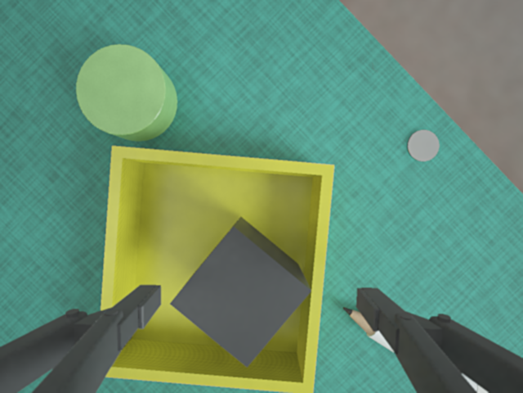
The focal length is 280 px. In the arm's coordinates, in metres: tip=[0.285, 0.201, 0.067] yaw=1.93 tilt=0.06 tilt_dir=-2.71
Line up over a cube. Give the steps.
Cube: pixel (243, 291)
Where the gripper would land: (259, 285)
Error right in the picture ≈ -0.009 m
Error up in the picture ≈ -0.004 m
Picture right, in the arm's axes = (cos(yaw), sin(yaw)) = (cos(1.93), sin(1.93)) = (-0.352, 0.936)
Picture up, in the arm's axes = (-sin(yaw), cos(yaw)) = (-0.936, -0.352)
Move = error right * picture right + error up * picture up = -0.009 * (-0.352, 0.936) + (-0.004) * (-0.936, -0.352) = (0.007, -0.007) m
New position = tip + move = (0.285, 0.201) + (0.007, -0.007) = (0.292, 0.194) m
Distance to move = sqrt(0.007^2 + (-0.007)^2) = 0.010 m
Lined up already (within 0.02 m)? 0.010 < 0.02, so yes
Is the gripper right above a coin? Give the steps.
Coin: pixel (422, 146)
Where the gripper would land: (259, 285)
Error right in the picture ≈ 0.124 m
Error up in the picture ≈ 0.090 m
Picture right, in the arm's axes = (cos(yaw), sin(yaw)) = (cos(1.93), sin(1.93)) = (-0.352, 0.936)
Picture up, in the arm's axes = (-sin(yaw), cos(yaw)) = (-0.936, -0.352)
Move = error right * picture right + error up * picture up = 0.124 * (-0.352, 0.936) + 0.090 * (-0.936, -0.352) = (-0.128, 0.084) m
New position = tip + move = (0.285, 0.201) + (-0.128, 0.084) = (0.157, 0.285) m
Distance to move = sqrt((-0.128)^2 + 0.084^2) = 0.153 m
Lined up (within 0.02 m)? 0.153 >= 0.02, so no
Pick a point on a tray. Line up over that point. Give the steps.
Tray: pixel (180, 236)
Where the gripper would land: (259, 285)
Error right in the picture ≈ -0.062 m
Error up in the picture ≈ 0.017 m
Picture right, in the arm's axes = (cos(yaw), sin(yaw)) = (cos(1.93), sin(1.93)) = (-0.352, 0.936)
Picture up, in the arm's axes = (-sin(yaw), cos(yaw)) = (-0.936, -0.352)
Move = error right * picture right + error up * picture up = -0.062 * (-0.352, 0.936) + 0.017 * (-0.936, -0.352) = (0.006, -0.064) m
New position = tip + move = (0.285, 0.201) + (0.006, -0.064) = (0.291, 0.137) m
Distance to move = sqrt(0.006^2 + (-0.064)^2) = 0.064 m
Lined up already (within 0.02 m)? 0.064 >= 0.02, so no
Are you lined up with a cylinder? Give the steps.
Cylinder: pixel (126, 93)
Where the gripper would land: (259, 285)
Error right in the picture ≈ -0.093 m
Error up in the picture ≈ 0.117 m
Picture right, in the arm's axes = (cos(yaw), sin(yaw)) = (cos(1.93), sin(1.93)) = (-0.352, 0.936)
Picture up, in the arm's axes = (-sin(yaw), cos(yaw)) = (-0.936, -0.352)
Move = error right * picture right + error up * picture up = -0.093 * (-0.352, 0.936) + 0.117 * (-0.936, -0.352) = (-0.077, -0.128) m
New position = tip + move = (0.285, 0.201) + (-0.077, -0.128) = (0.208, 0.073) m
Distance to move = sqrt((-0.077)^2 + (-0.128)^2) = 0.149 m
Lined up (within 0.02 m)? 0.149 >= 0.02, so no
